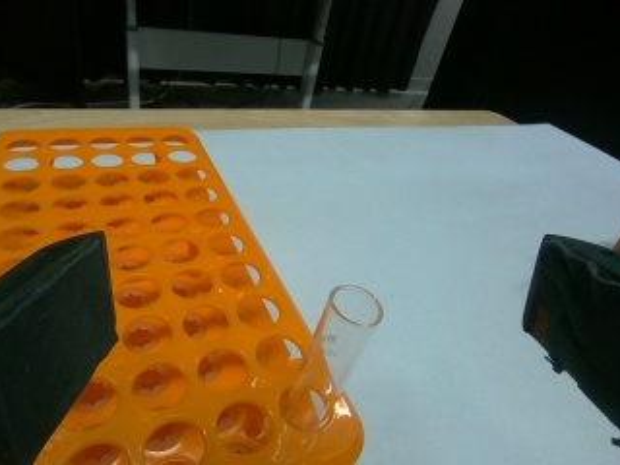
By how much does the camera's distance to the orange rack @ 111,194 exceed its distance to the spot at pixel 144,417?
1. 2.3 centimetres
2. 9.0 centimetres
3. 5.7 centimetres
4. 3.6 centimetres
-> 2
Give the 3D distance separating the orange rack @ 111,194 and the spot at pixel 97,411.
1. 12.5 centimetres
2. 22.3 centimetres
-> 1
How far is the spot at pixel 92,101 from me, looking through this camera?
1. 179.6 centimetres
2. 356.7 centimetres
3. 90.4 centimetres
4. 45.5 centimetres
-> 1
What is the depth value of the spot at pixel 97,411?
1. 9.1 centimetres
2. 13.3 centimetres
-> 2
